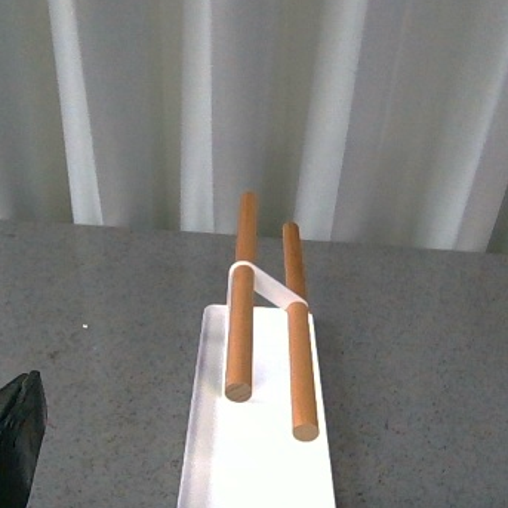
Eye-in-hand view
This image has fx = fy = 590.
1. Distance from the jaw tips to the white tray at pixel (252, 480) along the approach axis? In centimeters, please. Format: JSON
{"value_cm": 21.1}
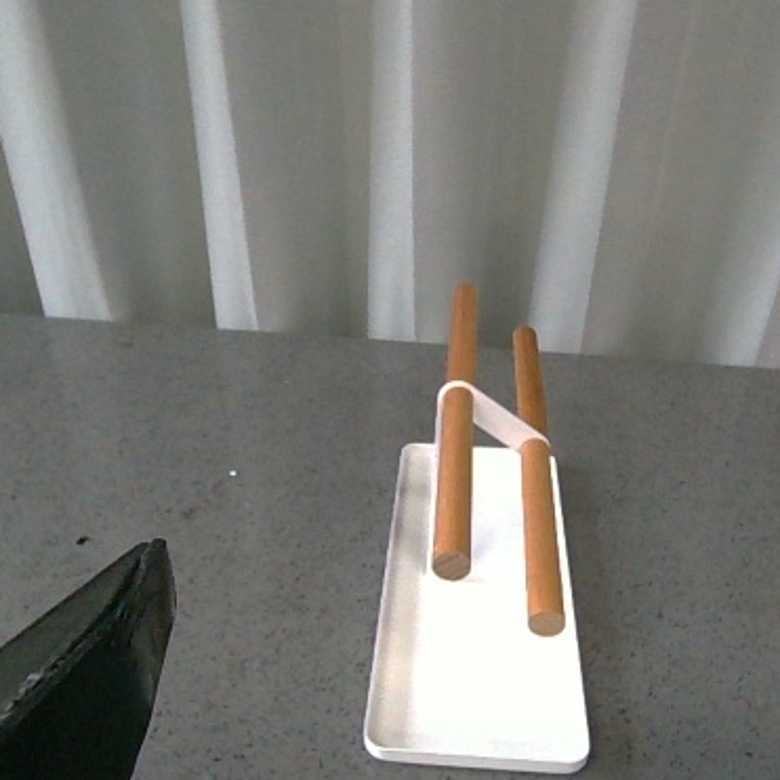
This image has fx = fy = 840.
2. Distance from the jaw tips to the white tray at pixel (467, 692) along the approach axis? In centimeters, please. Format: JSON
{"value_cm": 21.2}
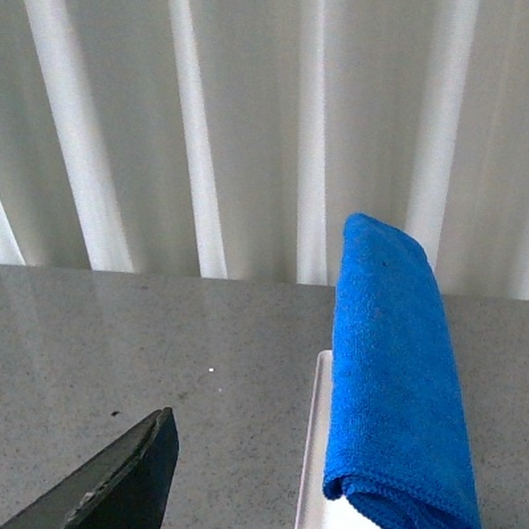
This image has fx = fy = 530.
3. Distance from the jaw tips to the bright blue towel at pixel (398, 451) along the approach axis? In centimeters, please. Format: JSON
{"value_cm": 14.1}
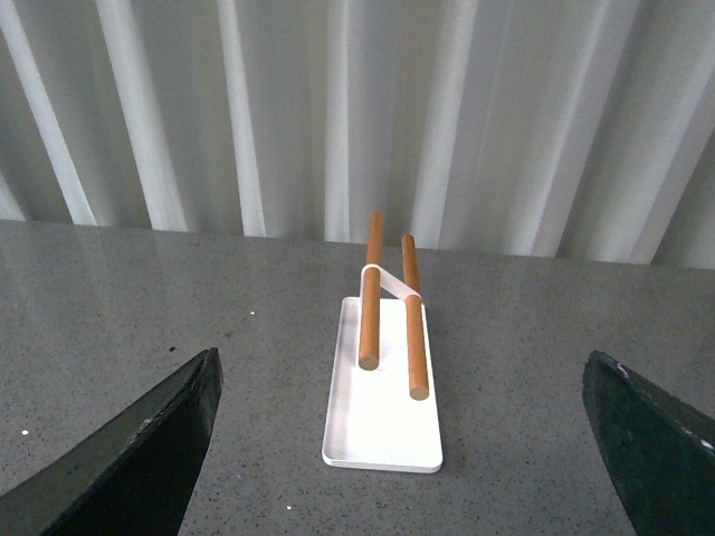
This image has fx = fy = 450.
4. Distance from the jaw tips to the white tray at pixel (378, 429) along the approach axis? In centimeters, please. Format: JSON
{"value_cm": 21.1}
